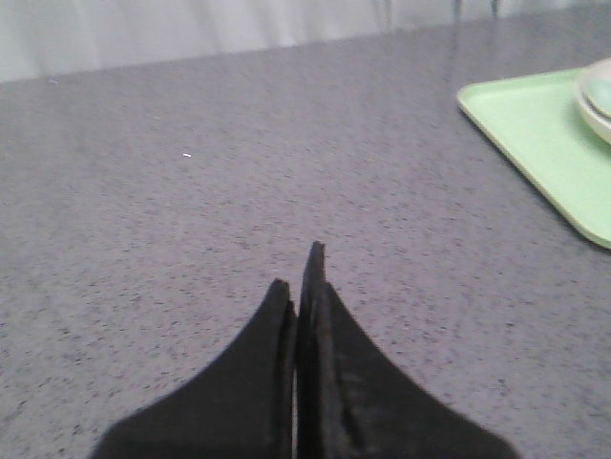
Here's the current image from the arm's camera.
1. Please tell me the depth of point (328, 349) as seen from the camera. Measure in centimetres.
8.5 centimetres.
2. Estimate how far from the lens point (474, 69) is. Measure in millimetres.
593 millimetres.
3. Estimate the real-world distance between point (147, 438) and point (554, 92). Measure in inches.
22.3 inches.
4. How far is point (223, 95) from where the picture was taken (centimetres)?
59.7 centimetres.
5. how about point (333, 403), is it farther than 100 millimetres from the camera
Nope.
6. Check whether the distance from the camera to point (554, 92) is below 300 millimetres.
Nope.
